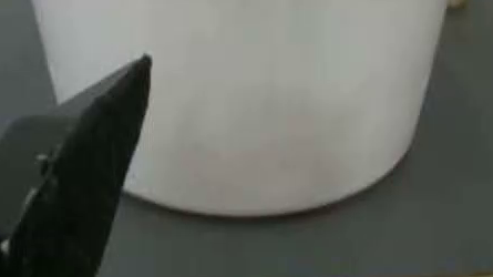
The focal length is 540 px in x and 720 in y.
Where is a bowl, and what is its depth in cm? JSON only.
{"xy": [247, 23], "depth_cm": 18.8}
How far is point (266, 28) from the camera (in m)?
0.190
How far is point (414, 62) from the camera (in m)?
0.235
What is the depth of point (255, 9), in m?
0.186
